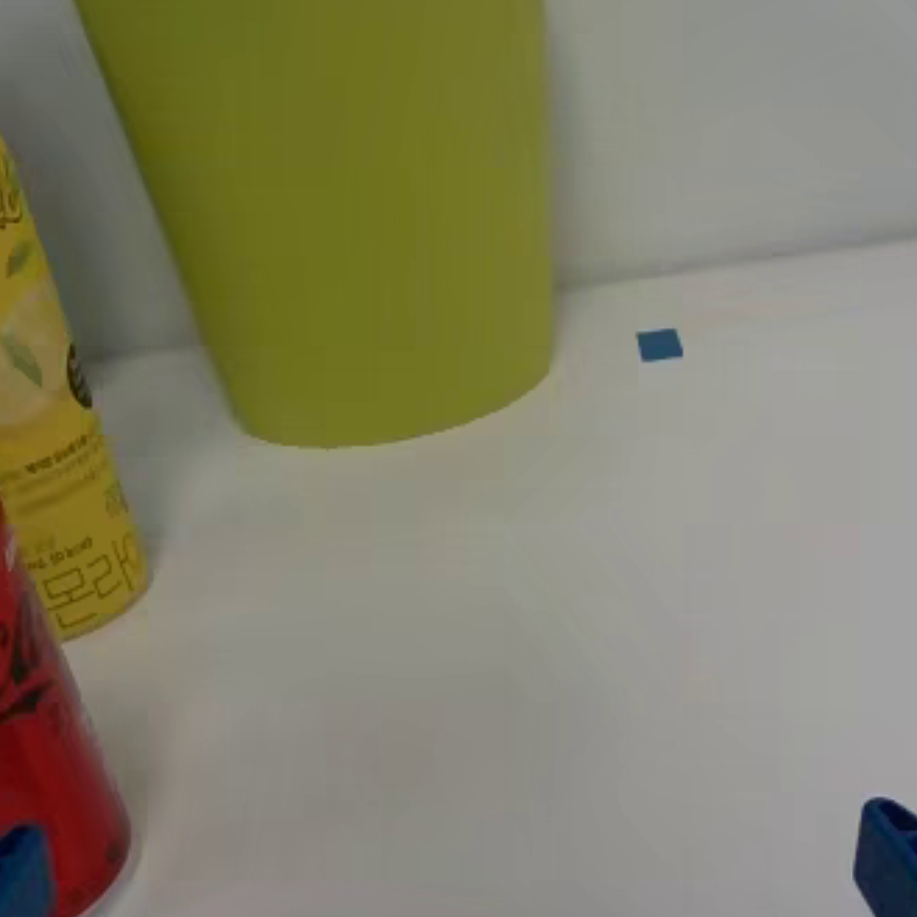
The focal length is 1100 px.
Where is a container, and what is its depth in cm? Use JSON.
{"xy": [333, 73], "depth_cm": 38.4}
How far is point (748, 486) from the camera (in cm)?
38.2
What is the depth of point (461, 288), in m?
0.440
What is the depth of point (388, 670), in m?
0.320
